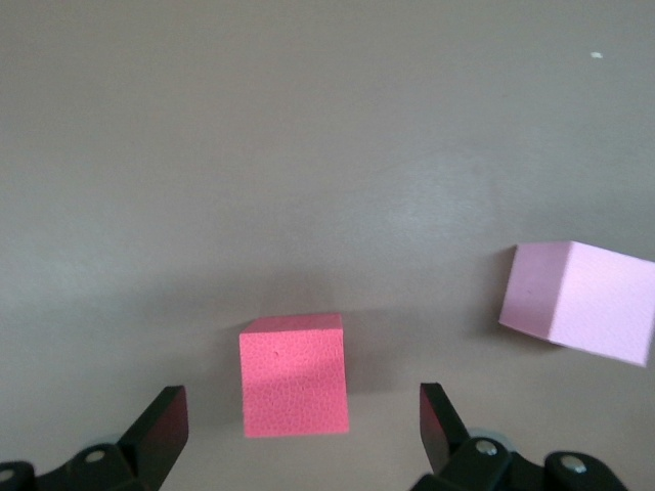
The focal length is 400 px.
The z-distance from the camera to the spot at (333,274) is twenty-eight centimetres.
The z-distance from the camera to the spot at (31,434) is twenty-eight centimetres.
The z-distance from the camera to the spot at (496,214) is twenty-nine centimetres.
